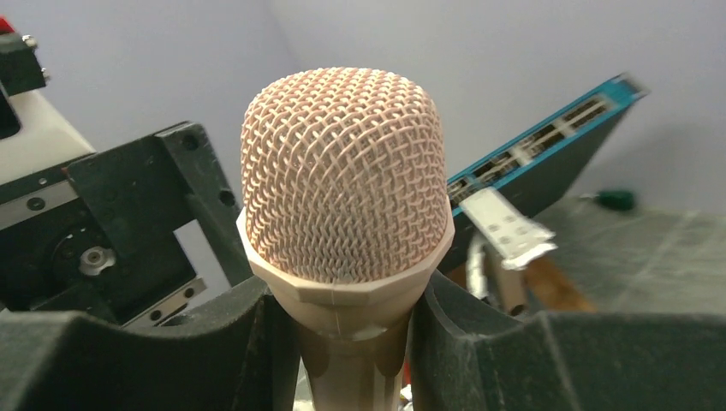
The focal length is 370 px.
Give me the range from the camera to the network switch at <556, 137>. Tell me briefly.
449mm or so.
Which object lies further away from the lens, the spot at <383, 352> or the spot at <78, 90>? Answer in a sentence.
It would be the spot at <78, 90>.
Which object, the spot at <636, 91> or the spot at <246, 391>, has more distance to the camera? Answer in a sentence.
The spot at <636, 91> lies farther out.
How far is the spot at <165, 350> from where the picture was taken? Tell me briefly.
Approximately 46mm.
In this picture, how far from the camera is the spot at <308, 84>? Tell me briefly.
Somewhere near 71mm.
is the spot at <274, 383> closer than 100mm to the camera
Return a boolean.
True
